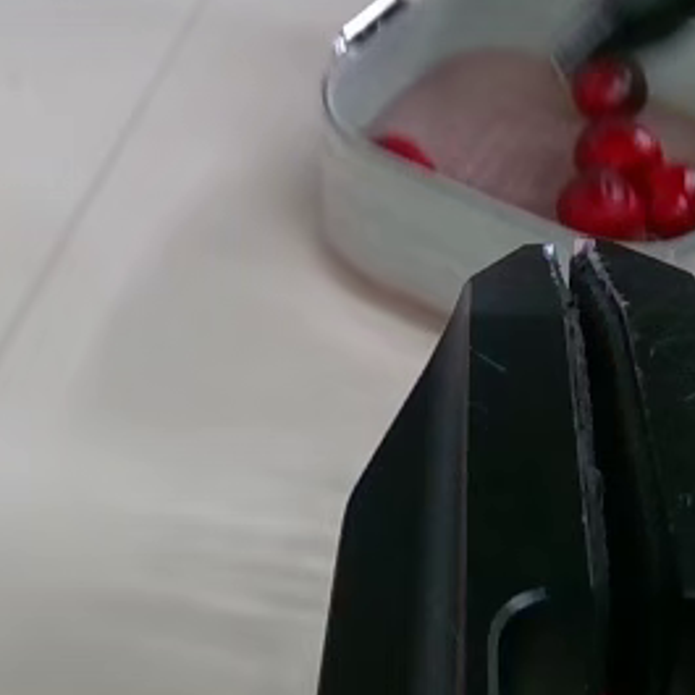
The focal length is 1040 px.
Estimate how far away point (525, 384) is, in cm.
6.9
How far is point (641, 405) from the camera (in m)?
0.067
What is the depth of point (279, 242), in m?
0.398
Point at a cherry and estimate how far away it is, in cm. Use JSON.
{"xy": [599, 205], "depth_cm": 36.4}
